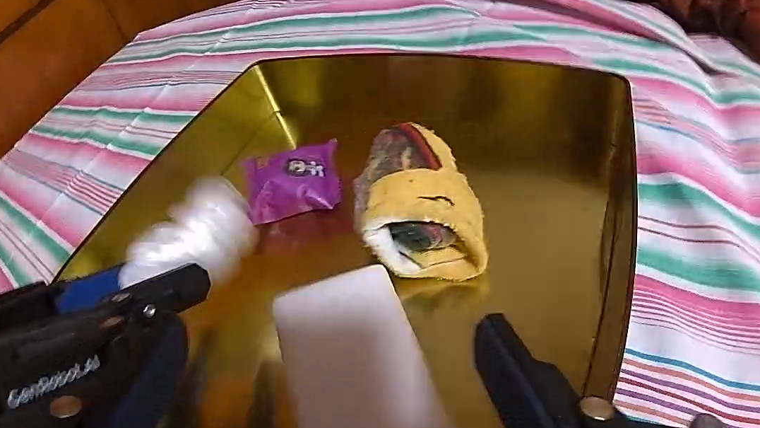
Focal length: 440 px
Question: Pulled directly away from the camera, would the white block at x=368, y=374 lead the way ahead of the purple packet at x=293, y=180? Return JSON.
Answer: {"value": "no"}

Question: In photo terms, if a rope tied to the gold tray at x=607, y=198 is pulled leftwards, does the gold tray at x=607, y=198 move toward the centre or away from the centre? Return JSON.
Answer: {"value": "toward the centre"}

